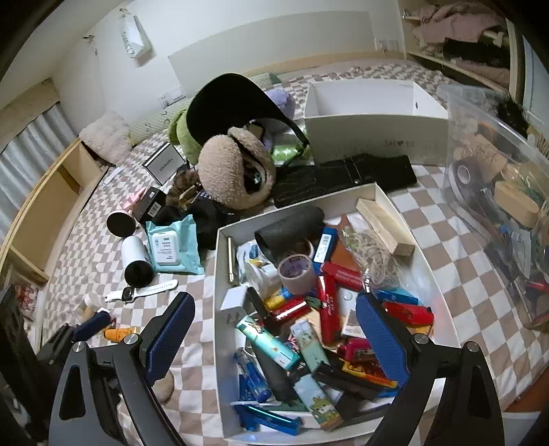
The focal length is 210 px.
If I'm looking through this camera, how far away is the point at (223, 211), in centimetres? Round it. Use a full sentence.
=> Seen from the camera, the point at (223, 211) lies at a depth of 37 cm.
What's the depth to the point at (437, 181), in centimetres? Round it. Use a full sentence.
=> In this image, the depth of the point at (437, 181) is roughly 32 cm.
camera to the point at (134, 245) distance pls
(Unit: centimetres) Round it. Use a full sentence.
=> The camera's distance to the point at (134, 245) comes out to 40 cm.
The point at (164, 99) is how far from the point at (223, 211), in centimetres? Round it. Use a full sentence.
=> The segment joining the point at (223, 211) and the point at (164, 99) has a length of 112 cm.
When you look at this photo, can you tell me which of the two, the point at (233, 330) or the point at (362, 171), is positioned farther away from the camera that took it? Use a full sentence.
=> Between the point at (233, 330) and the point at (362, 171), the one lying at greater depth is the point at (362, 171).
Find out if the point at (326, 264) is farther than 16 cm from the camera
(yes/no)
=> Yes
